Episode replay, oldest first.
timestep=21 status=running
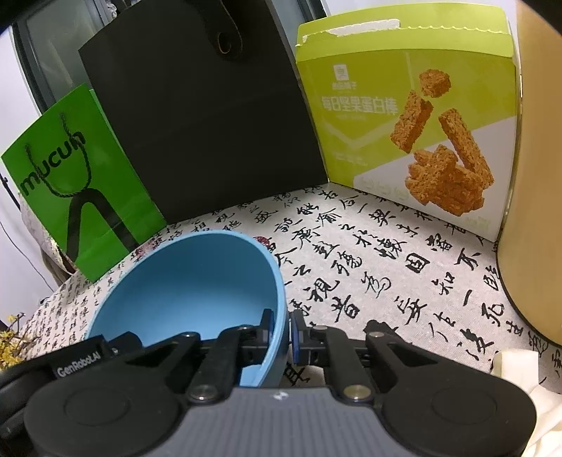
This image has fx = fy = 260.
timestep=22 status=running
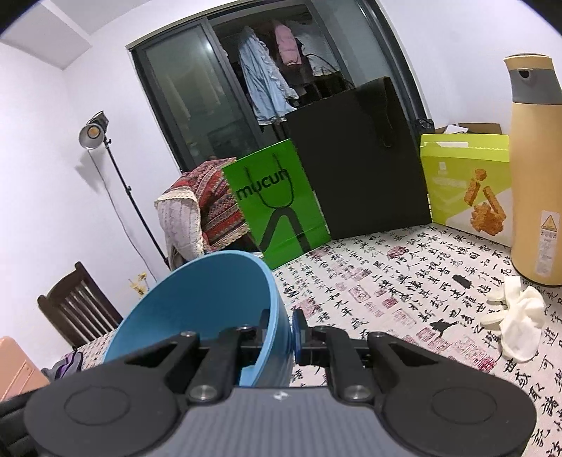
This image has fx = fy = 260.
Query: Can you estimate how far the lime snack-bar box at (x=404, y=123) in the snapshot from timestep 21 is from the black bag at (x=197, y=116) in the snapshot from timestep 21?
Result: 228 mm
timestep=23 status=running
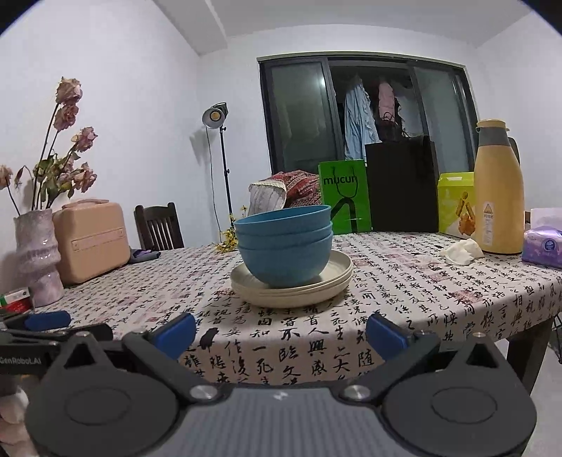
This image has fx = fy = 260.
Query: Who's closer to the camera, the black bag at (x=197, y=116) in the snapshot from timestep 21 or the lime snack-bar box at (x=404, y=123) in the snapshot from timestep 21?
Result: the lime snack-bar box
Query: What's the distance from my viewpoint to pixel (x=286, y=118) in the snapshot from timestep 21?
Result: 267 mm
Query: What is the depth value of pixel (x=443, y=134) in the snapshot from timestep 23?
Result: 2213 mm
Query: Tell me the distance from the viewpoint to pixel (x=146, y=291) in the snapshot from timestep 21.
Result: 182 mm
